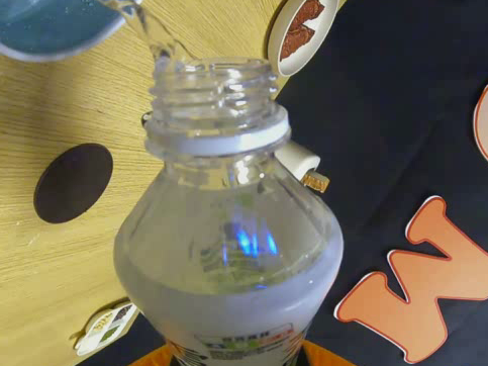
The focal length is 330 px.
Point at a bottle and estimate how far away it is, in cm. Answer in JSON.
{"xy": [227, 247], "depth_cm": 7.3}
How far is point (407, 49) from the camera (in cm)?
57.9
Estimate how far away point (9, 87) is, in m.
0.19
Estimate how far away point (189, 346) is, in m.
0.09
